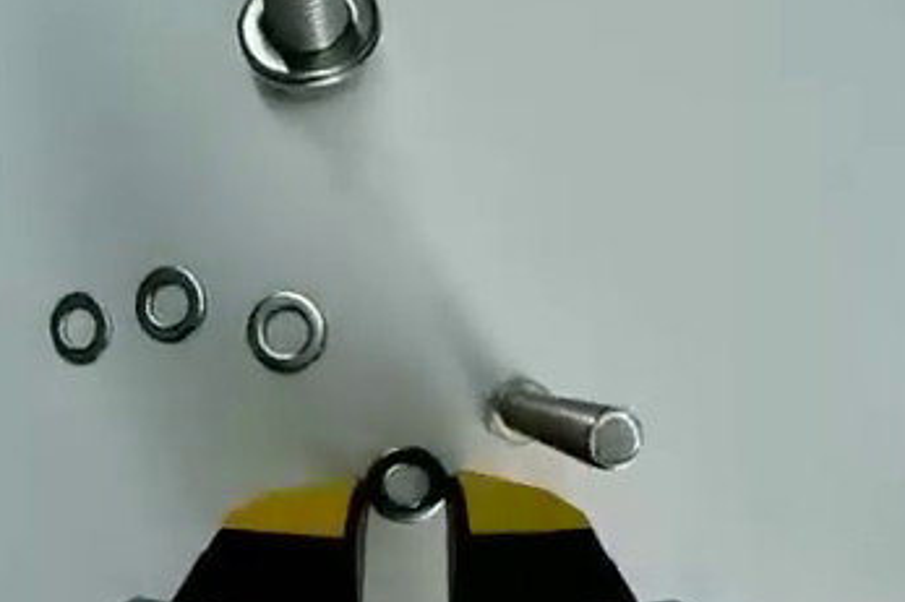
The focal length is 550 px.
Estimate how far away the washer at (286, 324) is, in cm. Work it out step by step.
Actual span ≈ 1.9 cm
Endpoints: (286, 293), (286, 371)
Span in pixels = 371 − 293 = 78 px
Depth = focal length × actual span ÷ span in pixels = 550 × 1.9 ÷ 78 = 13.4 cm
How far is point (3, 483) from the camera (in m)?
0.118
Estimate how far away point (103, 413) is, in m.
0.125
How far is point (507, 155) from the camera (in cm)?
14.3
